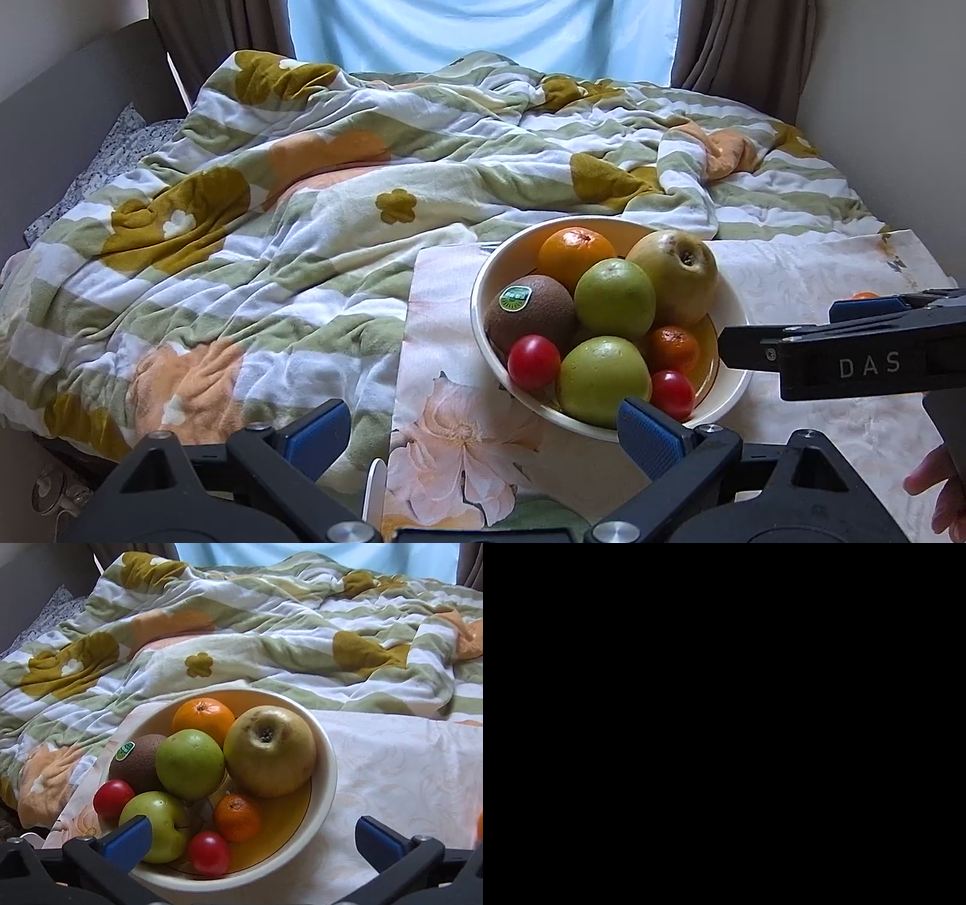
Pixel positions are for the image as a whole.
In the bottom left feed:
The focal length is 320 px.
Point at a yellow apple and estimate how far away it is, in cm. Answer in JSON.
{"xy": [271, 752], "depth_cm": 21.6}
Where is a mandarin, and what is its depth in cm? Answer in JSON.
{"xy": [237, 818], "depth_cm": 21.5}
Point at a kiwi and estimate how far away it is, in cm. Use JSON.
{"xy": [138, 762], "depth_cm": 24.3}
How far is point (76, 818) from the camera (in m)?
0.268
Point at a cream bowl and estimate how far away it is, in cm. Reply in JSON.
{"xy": [326, 754], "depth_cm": 23.8}
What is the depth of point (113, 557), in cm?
123.1
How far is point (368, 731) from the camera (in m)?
0.291
